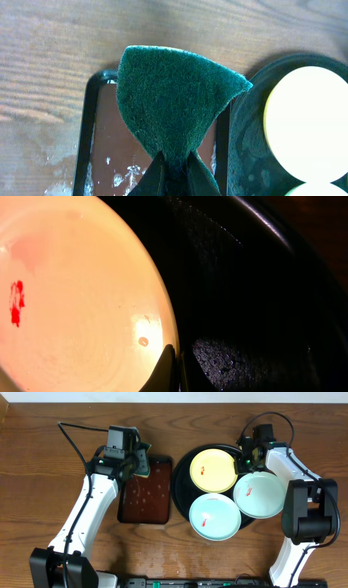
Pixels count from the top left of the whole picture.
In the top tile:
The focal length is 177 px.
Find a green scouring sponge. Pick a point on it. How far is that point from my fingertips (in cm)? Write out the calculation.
Where the fingertips would meet: at (173, 160), depth ≈ 9.5 cm
Green scouring sponge: at (174, 103), depth ≈ 8.9 cm
Forward = object depth − fingertip depth = 8.9 − 9.5 = -0.6 cm
Right of the fingertips ≈ 0.0 cm
Down from the fingertips ≈ -3.1 cm
Straight-line distance = √(forward² + right² + down²) = √((-0.6)² + 0.0² + (-3.1)²) = 3.2 cm
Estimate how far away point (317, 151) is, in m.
0.296
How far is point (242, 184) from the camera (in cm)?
26.9
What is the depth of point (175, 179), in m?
0.082
